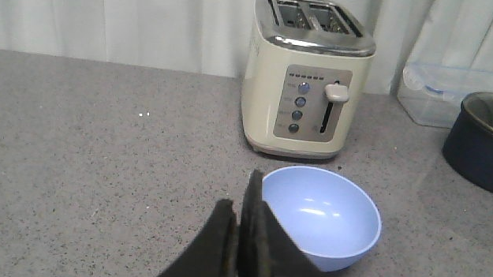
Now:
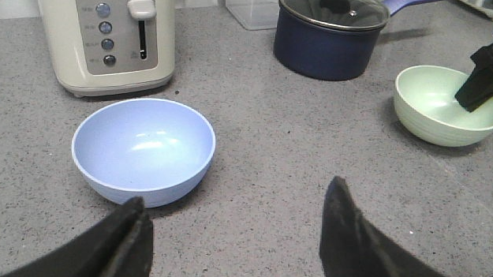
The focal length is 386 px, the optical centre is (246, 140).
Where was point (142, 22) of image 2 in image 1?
[331, 103]
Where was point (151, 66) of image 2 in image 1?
[325, 140]
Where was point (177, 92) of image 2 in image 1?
[339, 168]
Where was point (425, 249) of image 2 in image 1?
out of view
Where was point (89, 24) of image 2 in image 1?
[288, 96]
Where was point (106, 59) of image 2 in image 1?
[291, 127]
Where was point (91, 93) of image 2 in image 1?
[267, 150]
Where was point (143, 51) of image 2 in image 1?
[324, 126]
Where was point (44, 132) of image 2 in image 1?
[225, 174]
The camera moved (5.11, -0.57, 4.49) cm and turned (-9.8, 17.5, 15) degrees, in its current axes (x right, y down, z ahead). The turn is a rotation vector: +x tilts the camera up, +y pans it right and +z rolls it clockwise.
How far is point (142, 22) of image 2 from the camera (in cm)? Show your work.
Match in image 1: (331, 103)
Lens distortion: small
Without the rotation = (331, 103) rotated by (9.8, -17.5, -15) degrees = (192, 30)
Disparity in x = 192 − 142 = 50 px
Pixels from centre = 192 − 246 = -54 px
Depth = (focal length × move right − pixels from centre × move ahead) / disparity = (386 × 5.11 − (-54) × 4.49) / 50 = (1972.46 − (-242.46)) / 50 = 2214.92 / 50 = 44.3 cm
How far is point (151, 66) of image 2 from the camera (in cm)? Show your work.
Match in image 1: (325, 140)
Lens distortion: small
Without the rotation = (325, 140) rotated by (9.8, -17.5, -15) degrees = (196, 69)
Disparity in x = 196 − 151 = 45 px
Pixels from centre = 196 − 246 = -50 px
Depth = (focal length × move right − pixels from centre × move ahead) / disparity = (386 × 5.11 − (-50) × 4.49) / 45 = (1972.46 − (-224.5)) / 45 = 2196.96 / 45 = 48.8 cm
